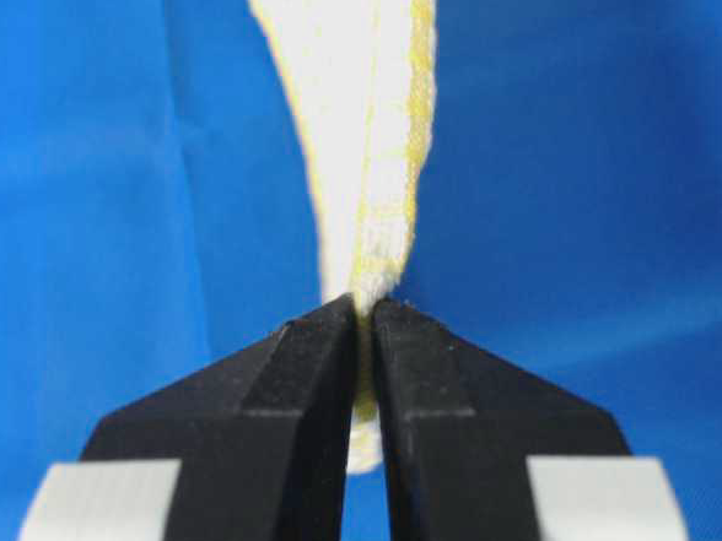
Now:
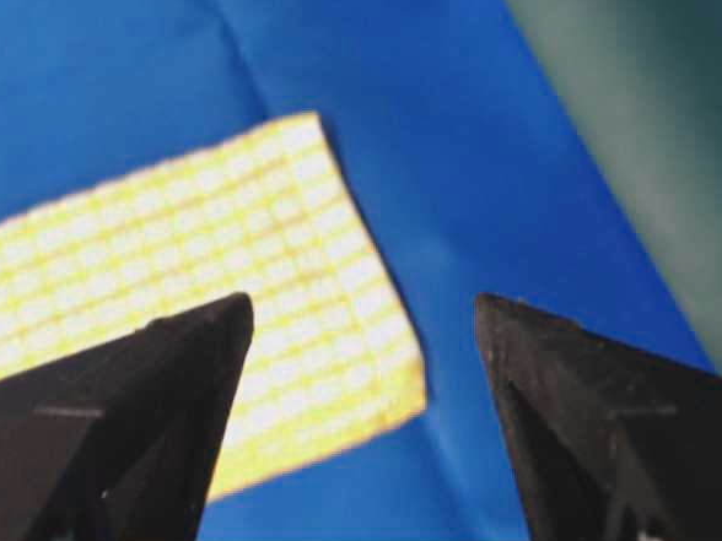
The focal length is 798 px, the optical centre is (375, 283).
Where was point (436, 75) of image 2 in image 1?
out of view
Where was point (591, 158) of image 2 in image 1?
out of view
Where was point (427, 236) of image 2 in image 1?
out of view
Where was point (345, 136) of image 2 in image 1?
out of view
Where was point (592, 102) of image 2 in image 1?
out of view
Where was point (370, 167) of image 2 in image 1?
out of view
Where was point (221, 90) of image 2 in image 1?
out of view
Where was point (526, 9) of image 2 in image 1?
out of view
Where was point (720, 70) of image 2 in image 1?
out of view
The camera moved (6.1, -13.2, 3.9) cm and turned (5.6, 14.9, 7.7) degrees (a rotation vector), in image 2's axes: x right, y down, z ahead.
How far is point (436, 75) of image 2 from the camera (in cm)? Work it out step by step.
In image 1: out of view, so can't triangulate
Depth: about 37.5 cm
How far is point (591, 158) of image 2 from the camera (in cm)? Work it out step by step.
In image 1: out of view, so can't triangulate
Depth: about 35.9 cm
